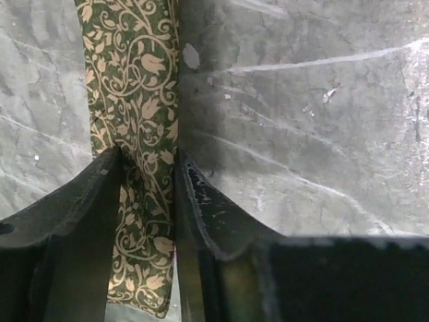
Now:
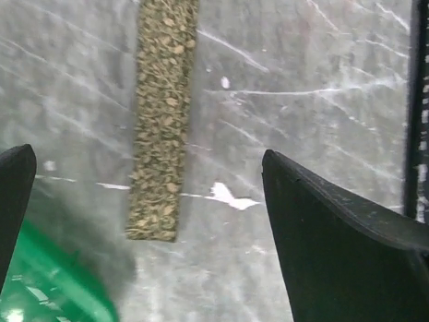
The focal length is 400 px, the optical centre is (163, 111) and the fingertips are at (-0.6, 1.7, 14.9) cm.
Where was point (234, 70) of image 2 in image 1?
[207, 26]
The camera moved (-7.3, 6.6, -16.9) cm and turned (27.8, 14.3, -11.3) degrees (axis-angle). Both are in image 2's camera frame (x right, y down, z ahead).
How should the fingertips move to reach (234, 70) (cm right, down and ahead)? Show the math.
In image 1: (207, 26)
Lens distortion: small
With the camera's turn undone = (207, 26) rotated by (-27.8, -14.3, 11.3) degrees = (101, 224)
Shift in y = 224 − 70 = 154 px
Pixels from centre = 224 − 111 = 113 px
Depth = (focal length × move down − pixels from centre × move ahead) ÷ shift = (400 × 6.6 − 113 × (-16.9)) ÷ 154 = (2640 − (-1909.7)) ÷ 154 = 4549.7 ÷ 154 = 29.5 cm
Right of the camera = (x − centre x) × depth ÷ focal length = (234 − 163) × 29.5 ÷ 400 = 5.2 cm
Down from the camera = (y − centre y) × depth ÷ focal length = (70 − 111) × 29.5 ÷ 400 = -3.0 cm
Offset = (right, down, depth) − fingertips = (5.2, -3.0, 29.5) − (-0.6, 1.7, 14.9) = (5.8, -4.7, 14.6) cm
Would the fingertips close on that exact spot? no
